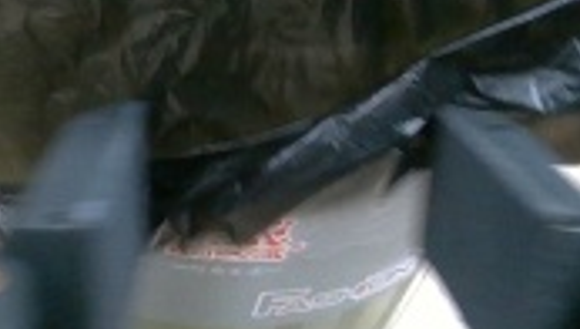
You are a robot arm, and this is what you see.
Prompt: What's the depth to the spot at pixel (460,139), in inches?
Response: 4 inches

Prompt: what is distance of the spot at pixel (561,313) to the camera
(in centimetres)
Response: 8 centimetres

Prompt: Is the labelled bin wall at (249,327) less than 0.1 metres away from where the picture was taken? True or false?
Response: false

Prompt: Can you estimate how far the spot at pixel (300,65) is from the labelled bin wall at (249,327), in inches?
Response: 4 inches

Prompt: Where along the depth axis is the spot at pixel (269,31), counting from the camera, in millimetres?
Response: 90 millimetres

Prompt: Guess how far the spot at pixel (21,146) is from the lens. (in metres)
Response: 0.10 metres

